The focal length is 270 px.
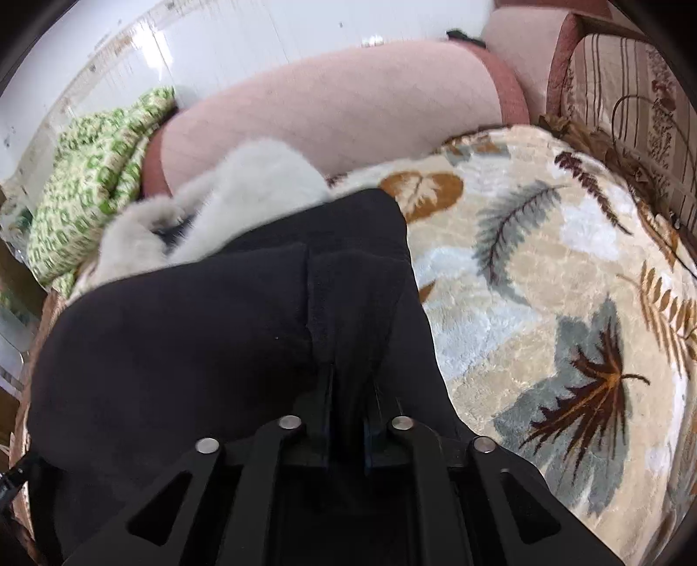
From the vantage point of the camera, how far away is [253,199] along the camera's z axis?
20.5cm

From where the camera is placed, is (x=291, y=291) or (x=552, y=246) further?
(x=552, y=246)

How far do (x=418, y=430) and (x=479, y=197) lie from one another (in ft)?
0.91

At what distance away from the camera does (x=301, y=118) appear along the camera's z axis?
34.4 centimetres

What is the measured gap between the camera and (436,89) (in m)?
0.32

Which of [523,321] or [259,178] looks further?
[259,178]

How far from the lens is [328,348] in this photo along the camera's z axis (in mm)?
111

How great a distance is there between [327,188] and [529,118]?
476mm

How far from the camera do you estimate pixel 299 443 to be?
2.82 inches

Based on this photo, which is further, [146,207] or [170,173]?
[170,173]

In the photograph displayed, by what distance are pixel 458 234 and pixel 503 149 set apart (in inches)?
9.62

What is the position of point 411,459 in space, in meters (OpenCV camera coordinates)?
(0.019, 0.044, 0.064)

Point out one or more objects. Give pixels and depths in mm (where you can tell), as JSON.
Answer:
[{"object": "blanket", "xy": [544, 278], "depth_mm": 177}, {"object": "black garment", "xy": [195, 331], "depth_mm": 113}, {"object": "striped cushion", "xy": [632, 87]}]

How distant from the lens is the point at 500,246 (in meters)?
0.21

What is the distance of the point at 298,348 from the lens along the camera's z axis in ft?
0.37

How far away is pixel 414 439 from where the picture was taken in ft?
0.23

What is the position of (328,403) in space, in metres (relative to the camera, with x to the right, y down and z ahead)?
(-0.005, 0.035, 0.087)

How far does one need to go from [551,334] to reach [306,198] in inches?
8.81
